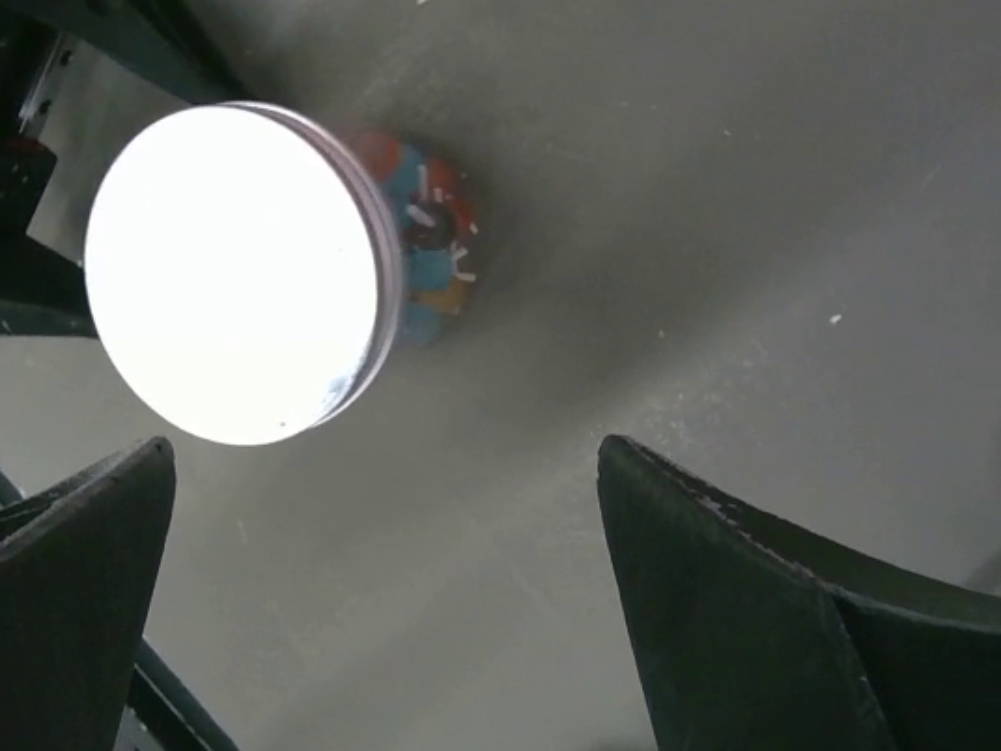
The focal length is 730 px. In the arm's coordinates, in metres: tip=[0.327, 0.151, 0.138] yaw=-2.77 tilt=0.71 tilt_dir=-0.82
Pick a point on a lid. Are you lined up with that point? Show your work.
Lid: pixel (236, 260)
Where the gripper would land, going straight down: (494, 340)
Gap right in the image: about -0.045 m
Gap up in the image: about 0.035 m
Image right, in the arm's axes = (cos(yaw), sin(yaw)) = (cos(-2.77), sin(-2.77)) = (-0.932, -0.363)
Image up, in the arm's axes = (-sin(yaw), cos(yaw)) = (0.363, -0.932)
Move = gap right * image right + gap up * image up = -0.045 * (-0.932, -0.363) + 0.035 * (0.363, -0.932) = (0.055, -0.016) m
Goal = tip + move = (0.327, 0.151) + (0.055, -0.016) = (0.382, 0.135) m
Distance to move = sqrt(0.055^2 + (-0.016)^2) = 0.057 m
Lined up (within 0.02 m)? 0.057 >= 0.02, so no
